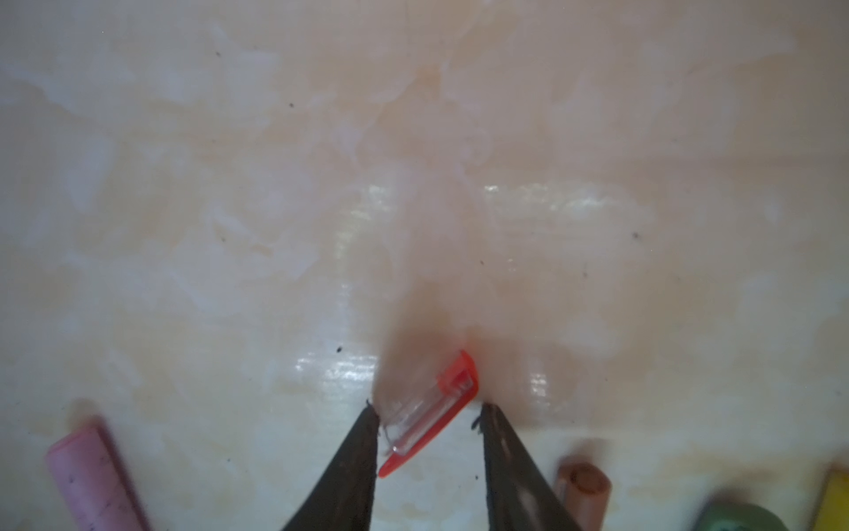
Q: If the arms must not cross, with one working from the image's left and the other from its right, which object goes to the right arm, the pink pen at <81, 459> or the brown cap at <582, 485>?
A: the brown cap
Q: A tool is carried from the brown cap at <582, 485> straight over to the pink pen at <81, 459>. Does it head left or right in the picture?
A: left
